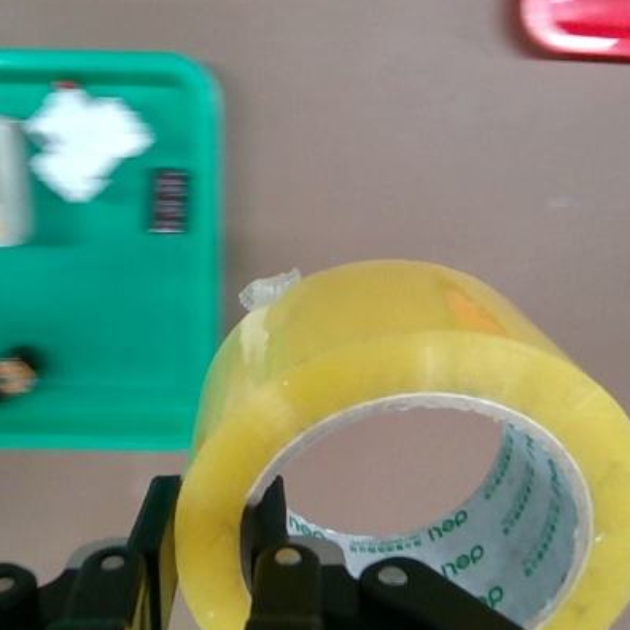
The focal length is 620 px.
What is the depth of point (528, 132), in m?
0.500
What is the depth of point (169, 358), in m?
0.548
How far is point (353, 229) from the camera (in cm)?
52.0
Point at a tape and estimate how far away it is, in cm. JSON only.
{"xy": [549, 541], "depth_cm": 15.8}
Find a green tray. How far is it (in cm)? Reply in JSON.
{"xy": [112, 298], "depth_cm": 53.3}
